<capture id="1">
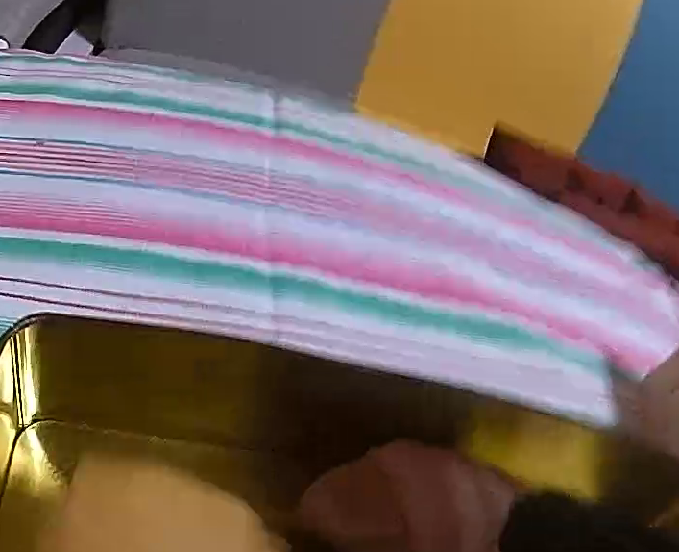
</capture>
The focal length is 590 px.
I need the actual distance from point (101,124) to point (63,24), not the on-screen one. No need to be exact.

684 mm

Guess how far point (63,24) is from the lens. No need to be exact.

809 mm

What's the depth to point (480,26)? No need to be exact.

820 mm

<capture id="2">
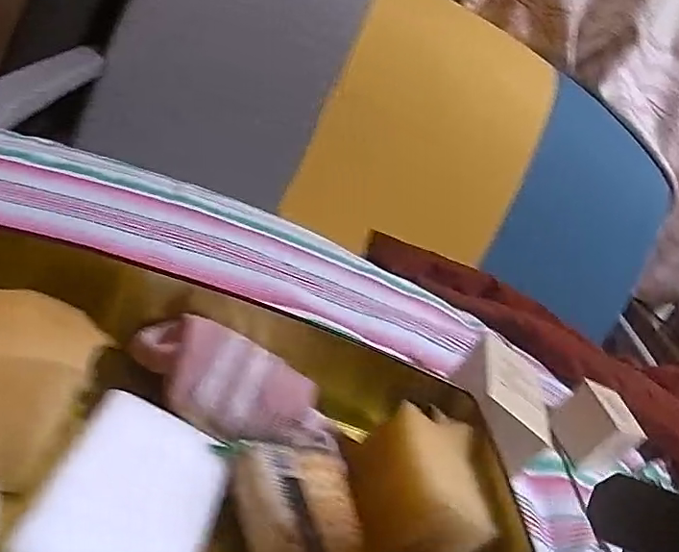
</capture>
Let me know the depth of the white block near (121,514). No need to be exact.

171 mm

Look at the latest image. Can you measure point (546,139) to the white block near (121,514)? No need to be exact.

1085 mm

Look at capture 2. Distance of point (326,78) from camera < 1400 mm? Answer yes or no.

Yes

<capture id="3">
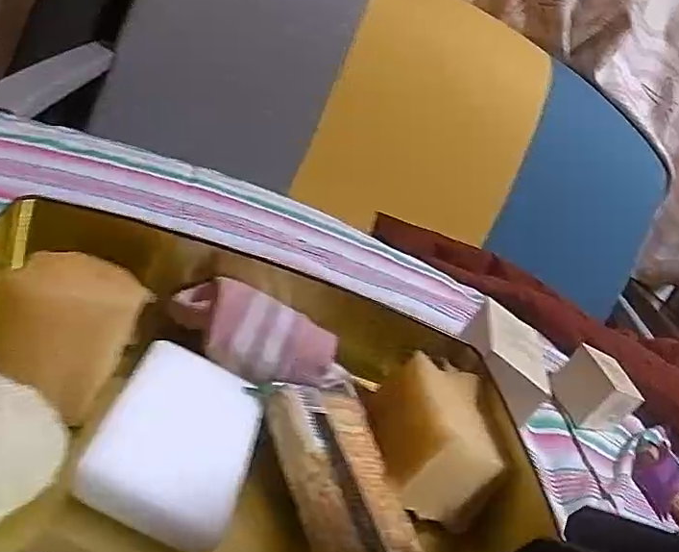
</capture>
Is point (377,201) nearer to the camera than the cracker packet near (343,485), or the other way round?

The cracker packet near (343,485)

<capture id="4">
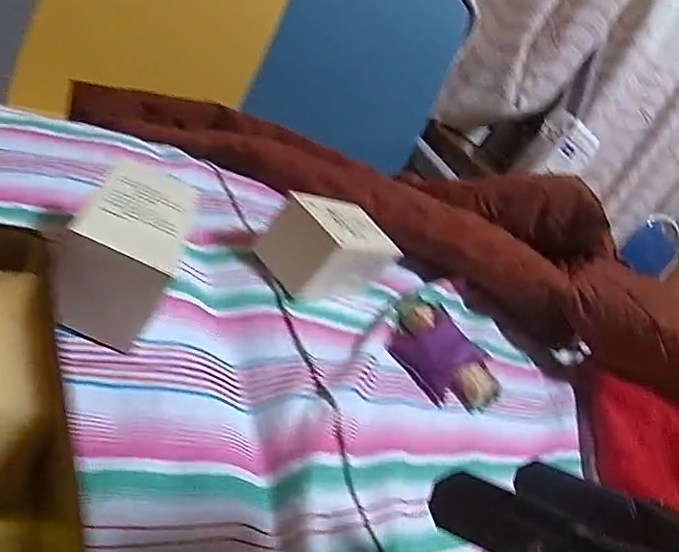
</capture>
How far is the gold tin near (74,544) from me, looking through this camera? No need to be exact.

132 mm

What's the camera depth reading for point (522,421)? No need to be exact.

491 mm

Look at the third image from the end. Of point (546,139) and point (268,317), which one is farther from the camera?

Point (546,139)

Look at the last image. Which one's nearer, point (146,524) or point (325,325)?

Point (146,524)

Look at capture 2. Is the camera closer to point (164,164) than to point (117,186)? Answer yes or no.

No

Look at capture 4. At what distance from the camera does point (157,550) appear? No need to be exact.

193 mm

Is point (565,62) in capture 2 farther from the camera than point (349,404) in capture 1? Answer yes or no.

Yes

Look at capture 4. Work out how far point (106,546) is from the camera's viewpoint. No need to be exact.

182 mm

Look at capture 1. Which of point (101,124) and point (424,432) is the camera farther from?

Point (101,124)

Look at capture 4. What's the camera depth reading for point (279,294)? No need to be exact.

384 mm

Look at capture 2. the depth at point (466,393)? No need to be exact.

310 mm

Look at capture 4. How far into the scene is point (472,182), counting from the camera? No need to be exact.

697 mm

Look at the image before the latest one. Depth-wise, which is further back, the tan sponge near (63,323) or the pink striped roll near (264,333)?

The pink striped roll

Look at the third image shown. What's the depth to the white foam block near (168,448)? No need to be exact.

203 mm

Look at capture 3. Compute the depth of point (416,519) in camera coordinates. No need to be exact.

273 mm

